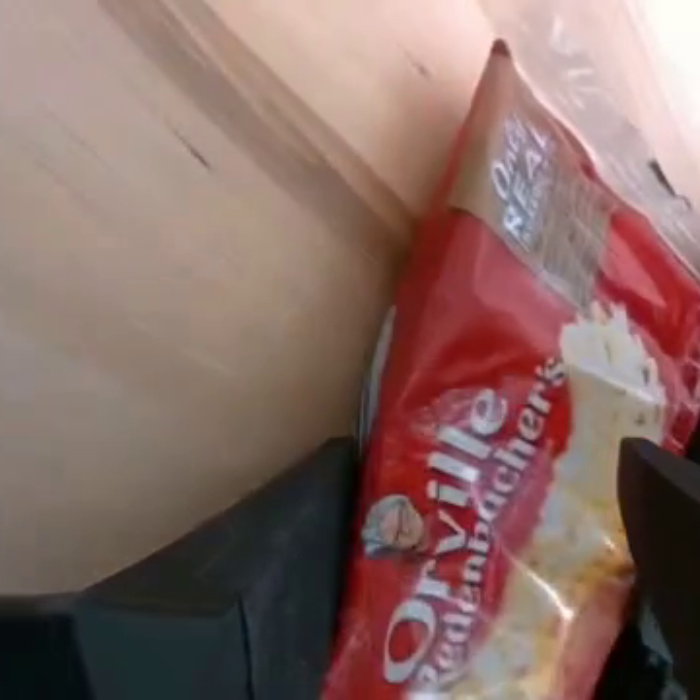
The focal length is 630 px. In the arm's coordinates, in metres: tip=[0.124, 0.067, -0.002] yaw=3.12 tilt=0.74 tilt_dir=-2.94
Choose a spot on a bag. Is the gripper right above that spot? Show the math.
Bag: at (562, 347)
Spot straight below the gripper: (494, 460)
Gap right in the picture ≈ 0.018 m
Gap up in the picture ≈ 0.017 m
Picture right, in the arm's axes = (cos(yaw), sin(yaw)) = (cos(3.12), sin(3.12)) = (-1.000, 0.022)
Picture up, in the arm's axes = (-sin(yaw), cos(yaw)) = (-0.022, -1.000)
Move = gap right × picture right + gap up × picture up = 0.018 × (-1.000, 0.022) + 0.017 × (-0.022, -1.000) = (-0.018, -0.017) m
Goal = tip + move = (0.124, 0.067) + (-0.018, -0.017) = (0.106, 0.050) m
Distance to move = √((-0.018)² + (-0.017)²) = 0.025 m
Lined up (within 0.02 m)? 0.025 ≥ 0.02, so no
